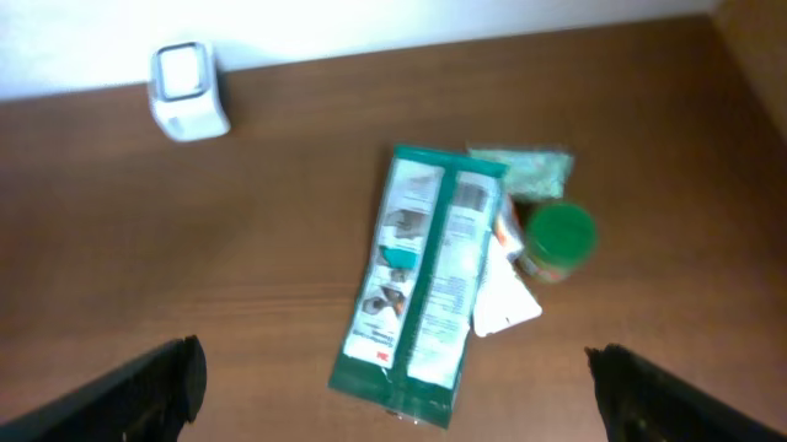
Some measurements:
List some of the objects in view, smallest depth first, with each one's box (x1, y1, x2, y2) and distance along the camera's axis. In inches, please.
1. green-lidded container: [520, 203, 598, 282]; 16.1 in
2. green and white package: [328, 146, 507, 427]; 17.4 in
3. green and white package: [469, 144, 574, 203]; 19.8 in

